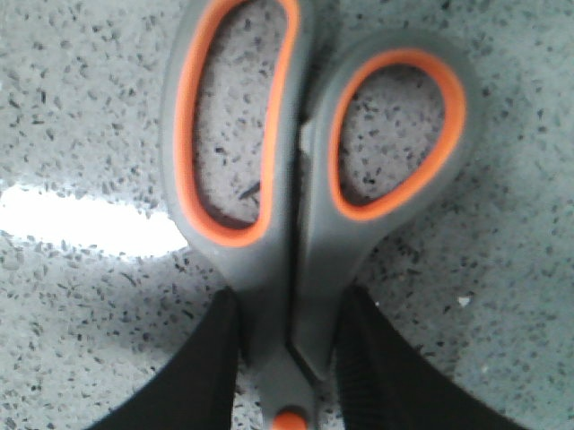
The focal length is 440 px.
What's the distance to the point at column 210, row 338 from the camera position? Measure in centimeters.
9.0 centimeters
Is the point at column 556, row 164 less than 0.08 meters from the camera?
No
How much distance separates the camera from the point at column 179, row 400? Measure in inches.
2.7 inches
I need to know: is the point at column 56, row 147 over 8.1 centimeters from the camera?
Yes
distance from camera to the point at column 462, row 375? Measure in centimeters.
13.1 centimeters
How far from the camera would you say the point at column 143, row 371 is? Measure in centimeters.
12.8 centimeters
